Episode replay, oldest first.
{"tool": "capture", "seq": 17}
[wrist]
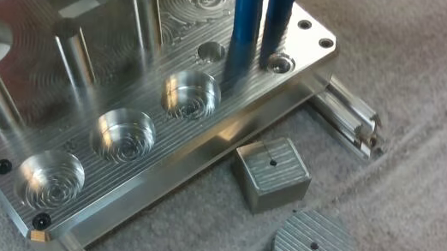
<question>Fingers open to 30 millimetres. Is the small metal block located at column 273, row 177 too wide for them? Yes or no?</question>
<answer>yes</answer>
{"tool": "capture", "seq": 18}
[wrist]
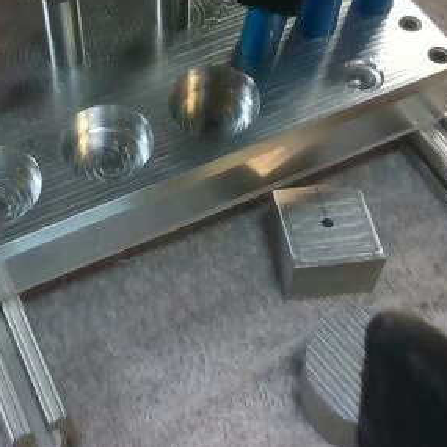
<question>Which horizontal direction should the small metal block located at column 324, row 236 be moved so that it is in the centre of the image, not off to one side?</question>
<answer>left</answer>
